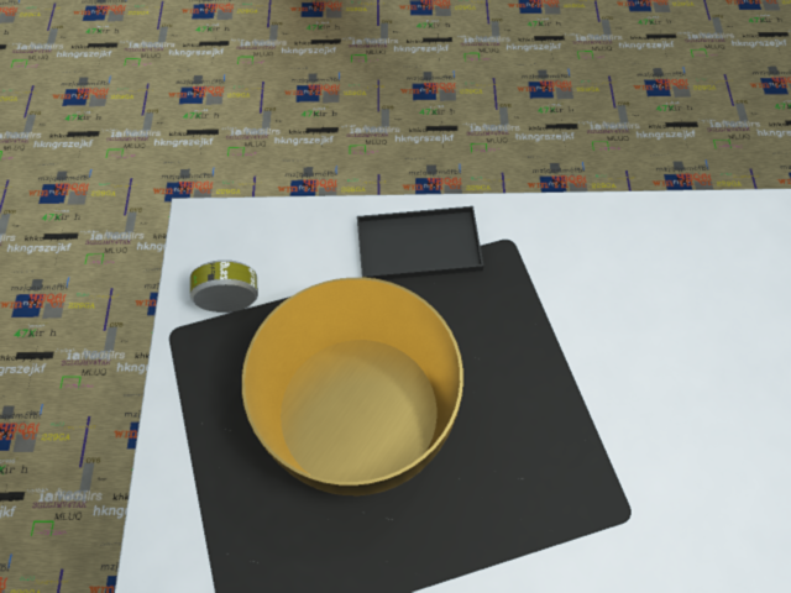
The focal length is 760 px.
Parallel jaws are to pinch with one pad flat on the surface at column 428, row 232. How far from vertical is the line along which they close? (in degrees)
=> approx. 0°
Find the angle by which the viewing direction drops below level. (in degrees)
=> approx. 63°
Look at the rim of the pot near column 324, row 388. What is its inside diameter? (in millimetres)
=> approx. 232 mm
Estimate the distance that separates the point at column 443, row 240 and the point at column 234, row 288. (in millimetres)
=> approx. 293 mm
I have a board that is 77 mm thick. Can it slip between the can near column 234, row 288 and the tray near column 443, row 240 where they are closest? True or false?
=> true
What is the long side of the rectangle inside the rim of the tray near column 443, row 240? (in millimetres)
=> approx. 157 mm
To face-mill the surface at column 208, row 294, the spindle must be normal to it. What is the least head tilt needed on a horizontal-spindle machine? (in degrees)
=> approx. 0°
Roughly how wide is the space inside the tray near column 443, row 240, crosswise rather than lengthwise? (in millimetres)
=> approx. 90 mm
